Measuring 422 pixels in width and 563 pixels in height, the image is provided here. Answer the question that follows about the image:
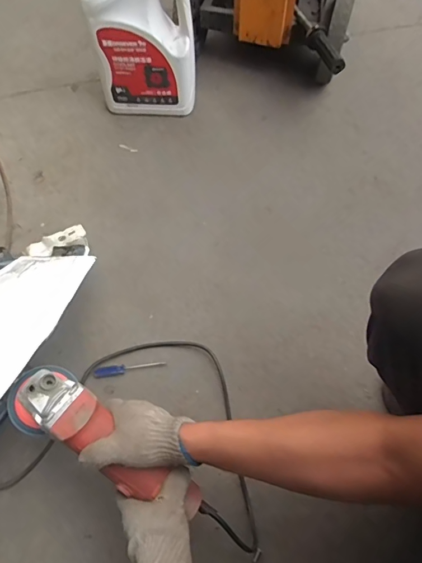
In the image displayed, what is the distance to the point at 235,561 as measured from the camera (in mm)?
564

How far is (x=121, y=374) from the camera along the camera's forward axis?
68.4 cm

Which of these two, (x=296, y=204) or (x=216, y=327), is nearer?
(x=216, y=327)

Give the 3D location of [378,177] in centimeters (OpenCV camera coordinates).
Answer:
(37.0, -23.1, 87.3)

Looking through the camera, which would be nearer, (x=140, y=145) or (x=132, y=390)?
(x=132, y=390)

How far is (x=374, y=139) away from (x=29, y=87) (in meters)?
0.86

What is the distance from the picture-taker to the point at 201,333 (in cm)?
70.8

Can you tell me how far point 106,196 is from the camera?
84.6 centimetres

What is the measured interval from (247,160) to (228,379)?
0.48 metres

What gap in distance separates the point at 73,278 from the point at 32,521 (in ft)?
1.21

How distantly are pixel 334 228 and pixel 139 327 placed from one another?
43.9 centimetres

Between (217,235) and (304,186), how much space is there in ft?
0.73

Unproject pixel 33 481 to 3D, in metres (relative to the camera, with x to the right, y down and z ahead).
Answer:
(-0.272, 0.307, 0.606)

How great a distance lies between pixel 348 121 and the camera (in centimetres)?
93.2

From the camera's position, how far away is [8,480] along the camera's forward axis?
0.60 meters

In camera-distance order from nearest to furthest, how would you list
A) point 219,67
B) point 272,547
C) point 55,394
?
point 55,394 → point 272,547 → point 219,67

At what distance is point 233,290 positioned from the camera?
2.482ft

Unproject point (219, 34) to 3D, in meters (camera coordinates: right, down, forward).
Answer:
(0.022, -0.627, 1.006)

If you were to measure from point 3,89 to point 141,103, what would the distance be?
37.3 cm

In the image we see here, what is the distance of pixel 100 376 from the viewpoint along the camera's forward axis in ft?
2.23

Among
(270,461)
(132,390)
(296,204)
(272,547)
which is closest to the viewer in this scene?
(270,461)

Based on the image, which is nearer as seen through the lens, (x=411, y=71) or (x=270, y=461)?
(x=270, y=461)

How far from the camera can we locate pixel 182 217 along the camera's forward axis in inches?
32.46
